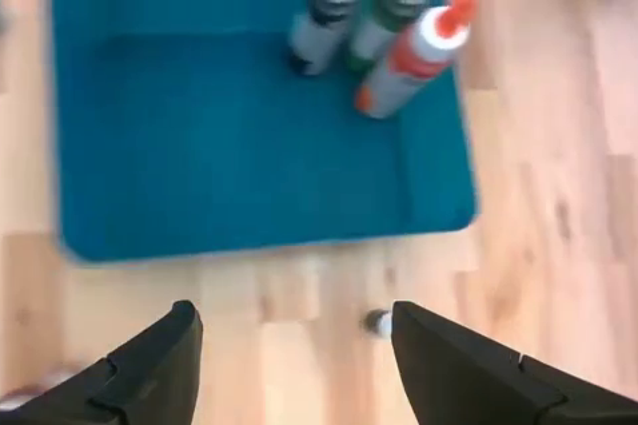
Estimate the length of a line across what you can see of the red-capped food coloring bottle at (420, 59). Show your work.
Actual size ~ 3.3 cm
Edge pixels: (398, 37), (436, 75)
Size in the image = sqrt((436 - 398)**2 + (75 - 37)**2) = 54 px
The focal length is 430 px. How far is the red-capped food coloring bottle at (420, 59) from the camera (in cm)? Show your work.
Distance from the camera = focal length * actual size / size in the image = 430 * 3.3 / 54 = 26.3 cm
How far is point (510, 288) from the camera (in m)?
0.342
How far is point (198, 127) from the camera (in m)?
0.325
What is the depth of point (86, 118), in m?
0.294
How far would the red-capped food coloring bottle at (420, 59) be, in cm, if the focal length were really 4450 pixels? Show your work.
Distance from the camera = focal length * actual size / size in the image = 4450 * 3.3 / 54 = 271.9 cm
